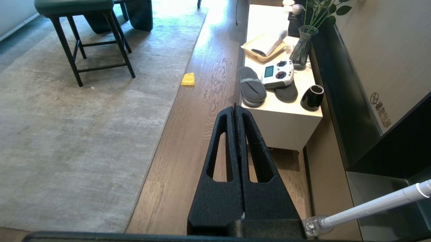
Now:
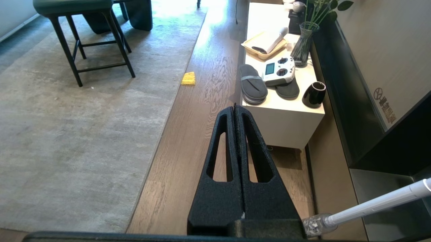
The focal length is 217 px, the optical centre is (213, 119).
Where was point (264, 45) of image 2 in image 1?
[263, 48]
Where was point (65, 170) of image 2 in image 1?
[65, 170]
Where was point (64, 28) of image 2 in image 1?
[65, 27]
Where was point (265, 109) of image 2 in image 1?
[264, 111]
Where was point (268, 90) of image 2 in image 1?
[267, 92]
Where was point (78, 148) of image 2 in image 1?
[78, 148]
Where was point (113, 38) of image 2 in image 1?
[113, 38]
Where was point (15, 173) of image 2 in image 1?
[16, 172]
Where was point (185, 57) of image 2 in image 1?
[184, 58]
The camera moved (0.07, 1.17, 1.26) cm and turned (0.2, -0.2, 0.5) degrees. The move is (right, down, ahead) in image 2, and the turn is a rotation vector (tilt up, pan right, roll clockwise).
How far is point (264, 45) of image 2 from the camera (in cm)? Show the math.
In image 1: (263, 48)
Lens distortion: small
With the camera's turn undone = (263, 48) rotated by (-0.2, 0.2, -0.5) degrees = (263, 48)
Shift in y = 48 − 45 = 3 px, too small to triangulate
Estimated depth ≈ 121.0 cm
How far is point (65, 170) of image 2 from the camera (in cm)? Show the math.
In image 1: (65, 170)
Lens distortion: small
With the camera's turn undone = (65, 170) rotated by (-0.2, 0.2, -0.5) degrees = (66, 172)
Shift in y = 172 − 170 = 2 px, too small to triangulate
Estimated depth ≈ 120.6 cm
